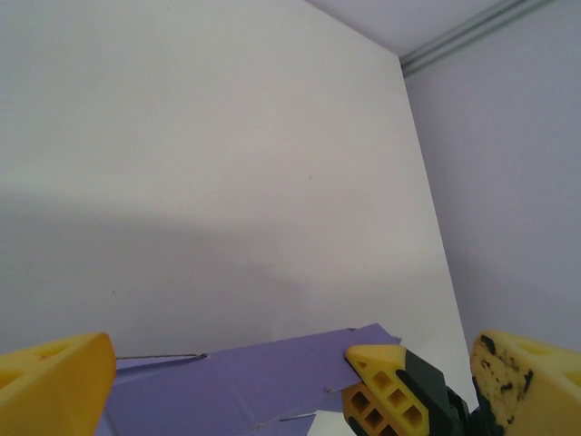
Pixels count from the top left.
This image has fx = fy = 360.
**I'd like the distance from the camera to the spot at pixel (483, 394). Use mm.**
88 mm

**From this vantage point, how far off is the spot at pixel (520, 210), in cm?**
61.4 cm

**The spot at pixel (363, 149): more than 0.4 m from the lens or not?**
yes

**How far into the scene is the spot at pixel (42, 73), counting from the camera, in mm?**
238 mm

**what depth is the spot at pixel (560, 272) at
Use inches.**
22.7 in

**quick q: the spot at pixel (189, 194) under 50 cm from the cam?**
yes

